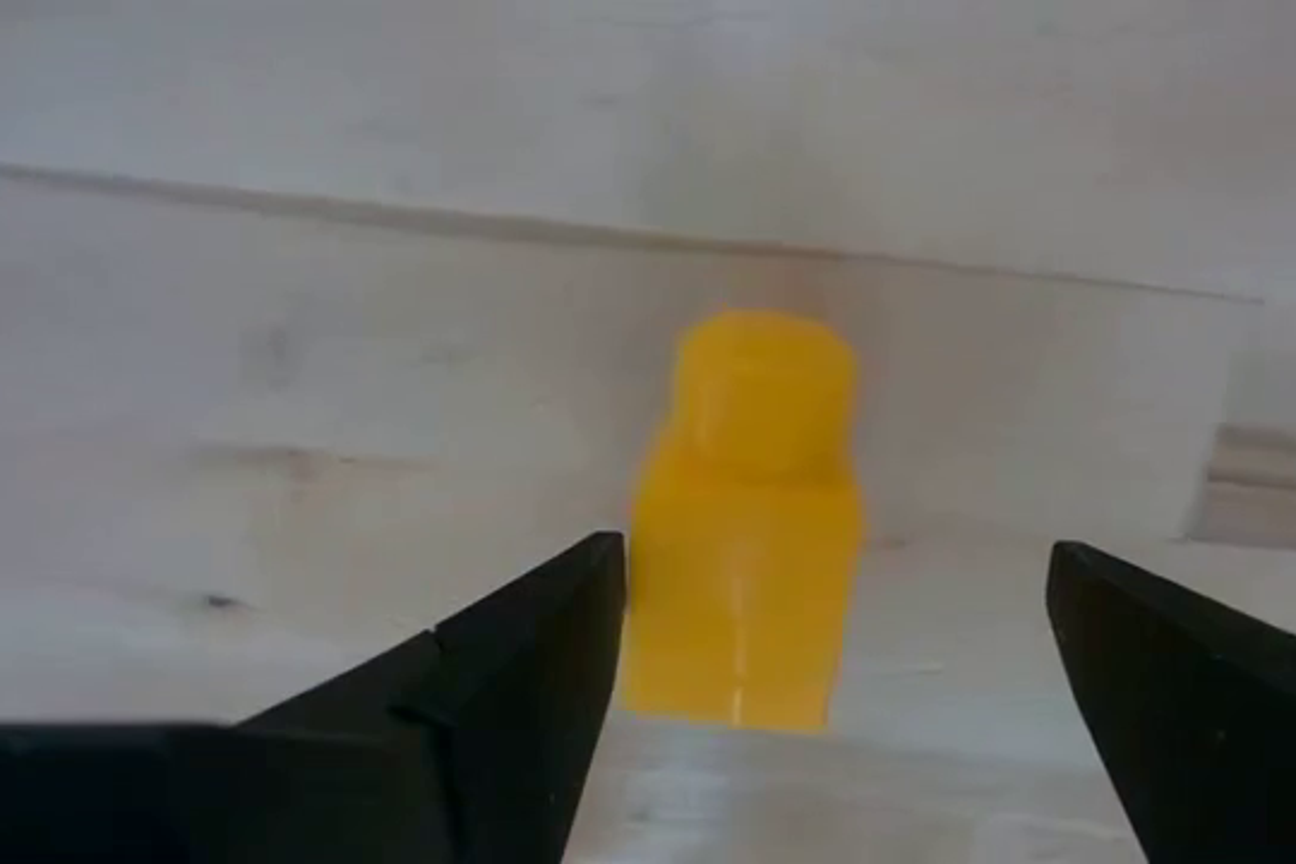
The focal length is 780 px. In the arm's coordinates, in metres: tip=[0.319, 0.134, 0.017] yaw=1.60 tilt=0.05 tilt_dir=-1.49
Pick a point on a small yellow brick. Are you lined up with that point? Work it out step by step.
Small yellow brick: at (754, 514)
Spot straight below the gripper: (841, 560)
Error right in the picture ≈ -0.012 m
Error up in the picture ≈ 0.007 m
Picture right, in the arm's axes = (cos(yaw), sin(yaw)) = (cos(1.60), sin(1.60)) = (-0.029, 1.000)
Picture up, in the arm's axes = (-sin(yaw), cos(yaw)) = (-1.000, -0.029)
Move = error right × picture right + error up × picture up = -0.012 × (-0.029, 1.000) + 0.007 × (-1.000, -0.029) = (-0.007, -0.012) m
New position = tip + move = (0.319, 0.134) + (-0.007, -0.012) = (0.312, 0.122) m
Length of the move = √((-0.007)² + (-0.012)²) = 0.014 m
Lined up (within 0.02 m)? 0.014 < 0.02, so yes
